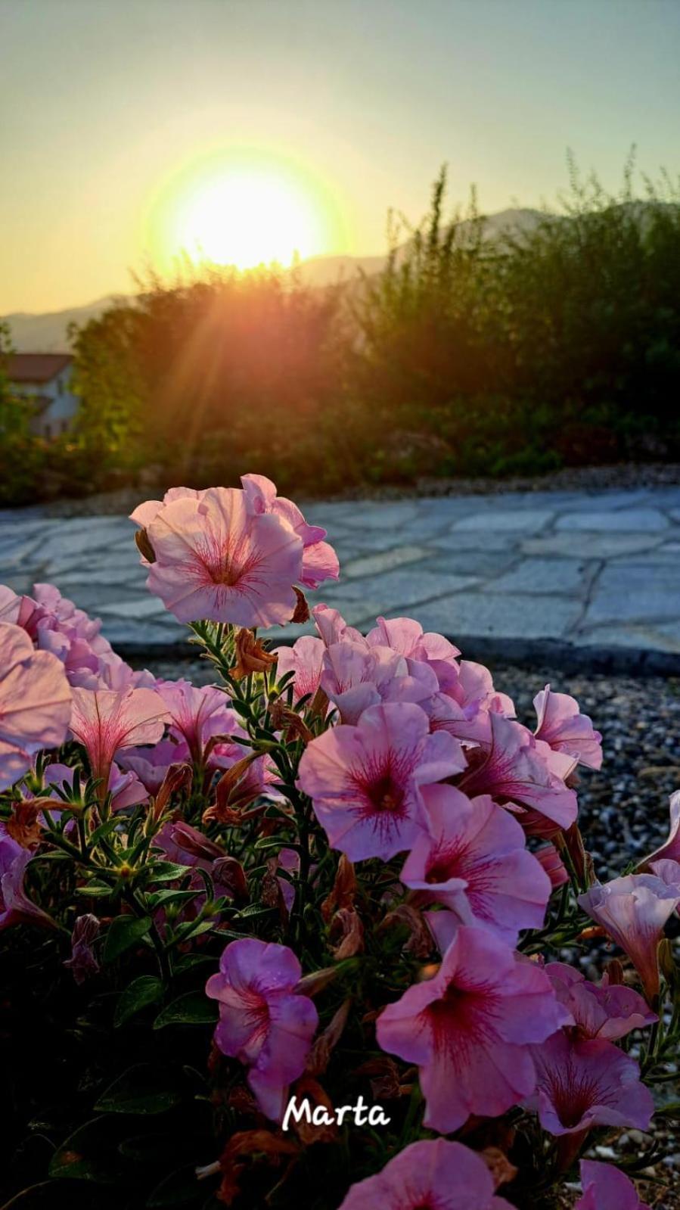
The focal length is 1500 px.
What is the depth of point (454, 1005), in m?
0.494
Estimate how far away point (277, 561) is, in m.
0.561
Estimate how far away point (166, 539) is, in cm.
56.3
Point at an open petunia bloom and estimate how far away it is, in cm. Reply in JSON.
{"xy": [473, 1030], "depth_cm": 48.9}
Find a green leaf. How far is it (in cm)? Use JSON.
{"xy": [141, 1092], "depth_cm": 55.7}
